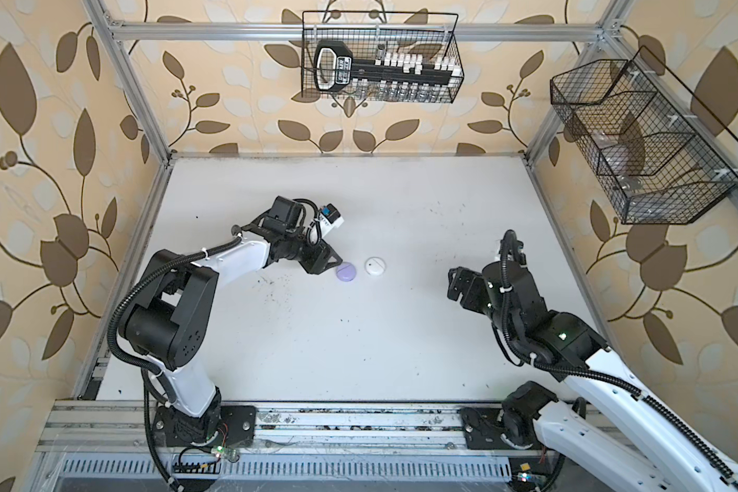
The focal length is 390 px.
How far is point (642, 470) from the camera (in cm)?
50.8
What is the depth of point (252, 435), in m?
0.741
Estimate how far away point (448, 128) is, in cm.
117.8
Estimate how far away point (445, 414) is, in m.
0.776
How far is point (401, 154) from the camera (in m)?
1.238
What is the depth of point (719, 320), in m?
0.672
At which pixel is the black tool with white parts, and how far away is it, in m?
(336, 66), 0.847 m
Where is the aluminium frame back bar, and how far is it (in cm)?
(116, 31), 93.2 cm
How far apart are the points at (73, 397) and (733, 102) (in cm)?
138.2
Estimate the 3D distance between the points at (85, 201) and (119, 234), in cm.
17.3
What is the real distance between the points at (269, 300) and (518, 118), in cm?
88.8
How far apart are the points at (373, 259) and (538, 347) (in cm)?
47.7
